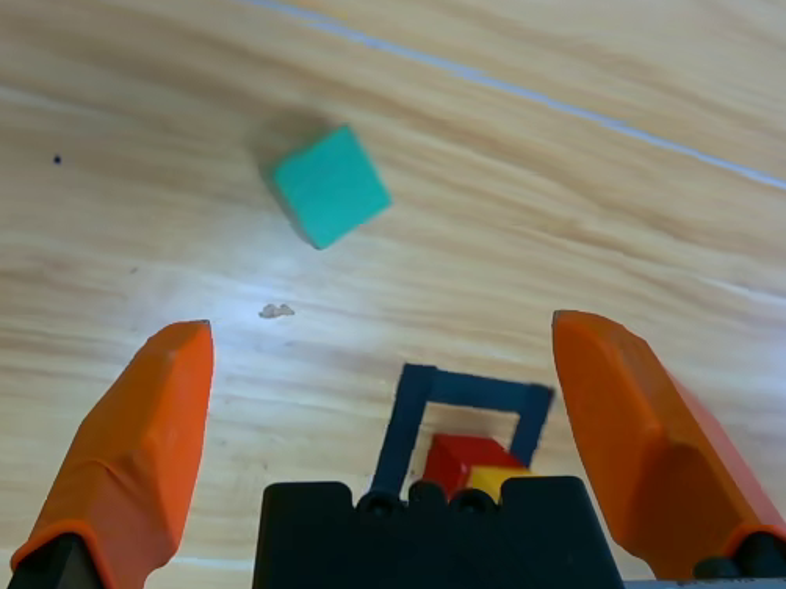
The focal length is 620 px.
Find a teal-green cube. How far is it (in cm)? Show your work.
Location: (328, 182)
Endpoints: (291, 212), (371, 161)
Size in the image = √((371 - 291)² + (212 - 161)²) = 95 px
Real size ≈ 4.1 cm
Distance = focal length × real size / size in the image = 620 × 4.1 / 95 = 26.8 cm
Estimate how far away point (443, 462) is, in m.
0.342
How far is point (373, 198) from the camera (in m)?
0.270
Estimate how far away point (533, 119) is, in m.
0.325
